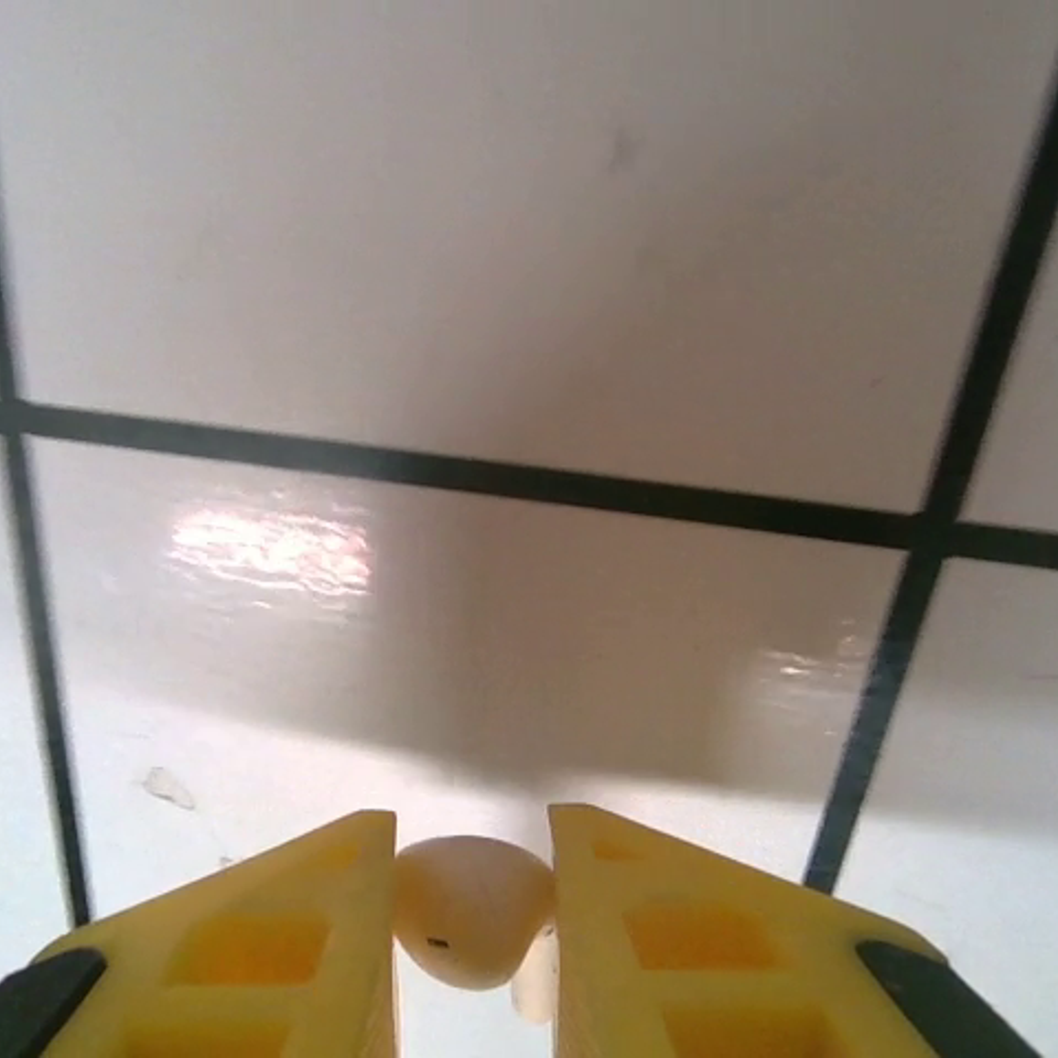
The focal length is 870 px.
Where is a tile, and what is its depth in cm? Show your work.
Position in the image: (666, 241)
Endpoints: (12, 254), (992, 254)
Size in pixels = 992 − 12 = 980 px
Physical size ≈ 9.5 cm
Depth = focal length × physical size ÷ size in pixels = 870 × 9.5 ÷ 980 = 8.4 cm
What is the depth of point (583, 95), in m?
0.076
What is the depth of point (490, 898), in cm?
8.9
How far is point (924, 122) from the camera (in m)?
0.072
